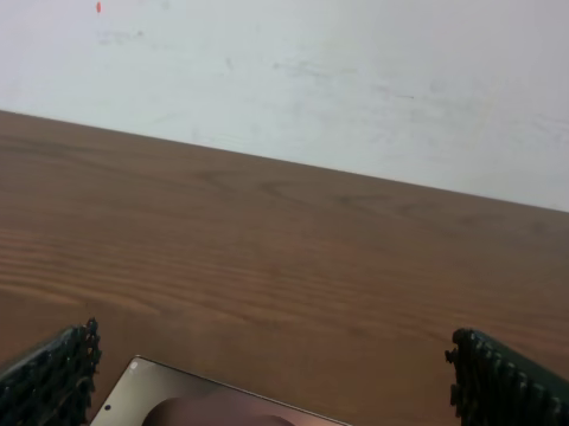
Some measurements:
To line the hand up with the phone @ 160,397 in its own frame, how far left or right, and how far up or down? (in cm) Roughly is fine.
Move the gripper 8cm left and 14cm down.
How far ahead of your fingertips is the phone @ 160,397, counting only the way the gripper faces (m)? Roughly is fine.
About 0.09m, forward only.
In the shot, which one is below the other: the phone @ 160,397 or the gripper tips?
The phone @ 160,397 appears below the gripper tips in the shot.
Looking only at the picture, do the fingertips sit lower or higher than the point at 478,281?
In the picture, the fingertips appear lower than the point at 478,281.
